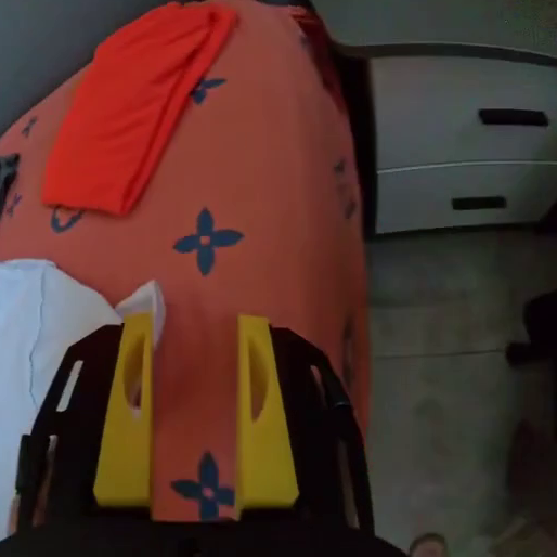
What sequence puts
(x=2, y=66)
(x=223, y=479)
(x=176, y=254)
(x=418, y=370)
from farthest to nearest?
(x=418, y=370), (x=2, y=66), (x=176, y=254), (x=223, y=479)

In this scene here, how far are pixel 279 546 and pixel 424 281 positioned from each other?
923mm

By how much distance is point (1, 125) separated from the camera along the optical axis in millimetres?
510

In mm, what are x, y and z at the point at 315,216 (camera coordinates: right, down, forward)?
(33, -52, 263)

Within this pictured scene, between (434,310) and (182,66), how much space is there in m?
0.82

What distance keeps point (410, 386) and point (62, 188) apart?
2.899ft

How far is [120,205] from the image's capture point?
0.881 feet

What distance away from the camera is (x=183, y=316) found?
22.9 cm

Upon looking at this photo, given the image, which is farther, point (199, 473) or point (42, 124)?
point (42, 124)

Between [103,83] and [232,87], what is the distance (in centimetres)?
19.4

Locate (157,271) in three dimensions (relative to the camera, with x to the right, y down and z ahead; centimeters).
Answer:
(-10.3, -0.7, 24.9)

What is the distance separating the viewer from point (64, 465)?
48 millimetres

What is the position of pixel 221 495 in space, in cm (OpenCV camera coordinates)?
(-3.1, 15.1, 17.7)

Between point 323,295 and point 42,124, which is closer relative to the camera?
point 323,295

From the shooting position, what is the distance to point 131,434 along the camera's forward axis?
61mm

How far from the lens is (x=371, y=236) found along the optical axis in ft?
2.85

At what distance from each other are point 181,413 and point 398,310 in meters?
0.77

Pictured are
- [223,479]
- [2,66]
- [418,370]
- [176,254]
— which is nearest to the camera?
[223,479]

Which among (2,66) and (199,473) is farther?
(2,66)

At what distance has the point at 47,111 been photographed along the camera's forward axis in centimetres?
42.8

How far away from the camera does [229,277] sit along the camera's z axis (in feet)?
0.77

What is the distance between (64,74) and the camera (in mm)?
473

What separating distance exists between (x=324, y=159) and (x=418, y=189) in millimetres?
415
